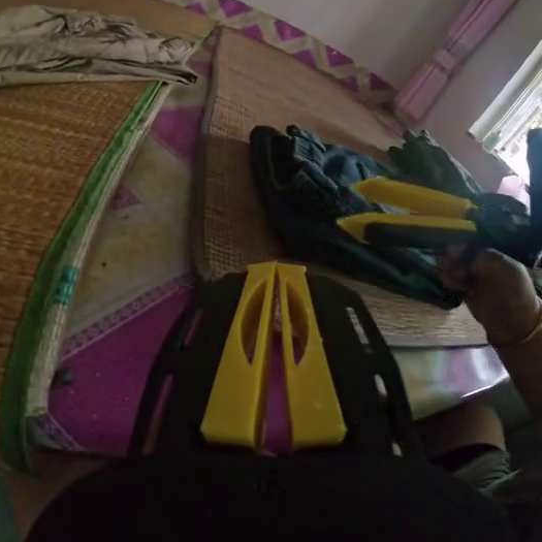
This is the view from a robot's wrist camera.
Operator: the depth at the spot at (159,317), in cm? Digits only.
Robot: 25.6
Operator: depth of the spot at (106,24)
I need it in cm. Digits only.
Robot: 48.9
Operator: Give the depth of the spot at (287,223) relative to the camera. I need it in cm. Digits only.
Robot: 37.5
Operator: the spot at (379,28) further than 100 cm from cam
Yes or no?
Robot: yes
